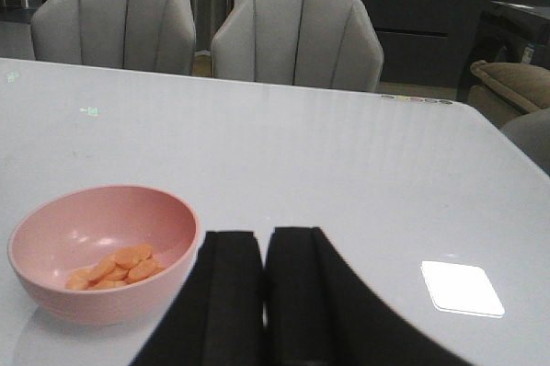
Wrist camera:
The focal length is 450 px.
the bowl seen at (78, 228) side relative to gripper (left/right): left
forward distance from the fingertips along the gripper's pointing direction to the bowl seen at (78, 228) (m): 0.23
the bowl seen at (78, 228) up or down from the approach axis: down
